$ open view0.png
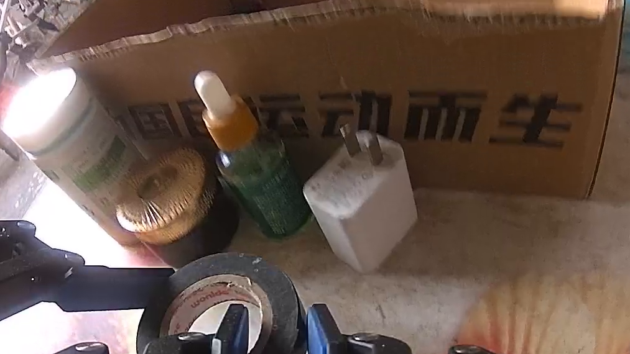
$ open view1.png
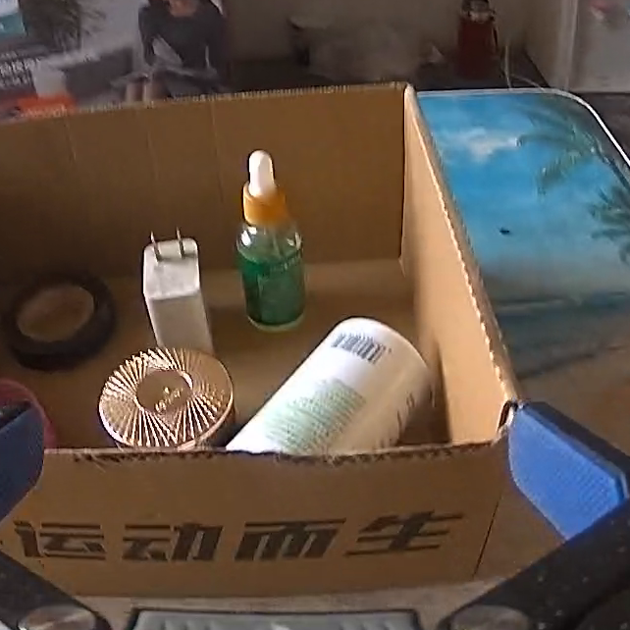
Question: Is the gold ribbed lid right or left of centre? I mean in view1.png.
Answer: left

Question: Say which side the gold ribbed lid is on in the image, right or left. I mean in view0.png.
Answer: left

